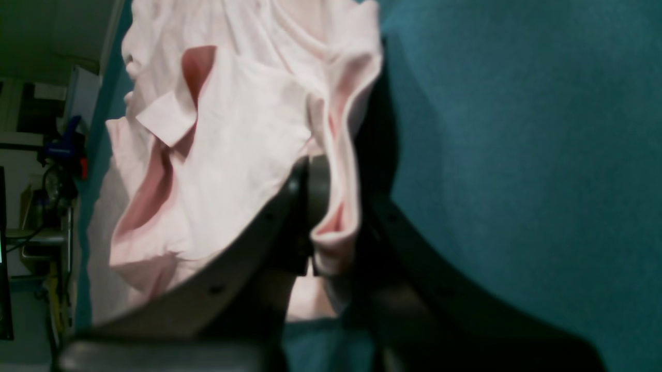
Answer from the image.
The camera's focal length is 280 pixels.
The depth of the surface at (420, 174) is 102 millimetres.
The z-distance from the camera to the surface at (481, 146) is 88 millimetres.
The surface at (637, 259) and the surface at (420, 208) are 55 millimetres apart.
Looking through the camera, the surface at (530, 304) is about 77 millimetres away.
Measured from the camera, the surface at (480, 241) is 87 millimetres away.
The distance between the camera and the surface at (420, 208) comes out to 101 millimetres.
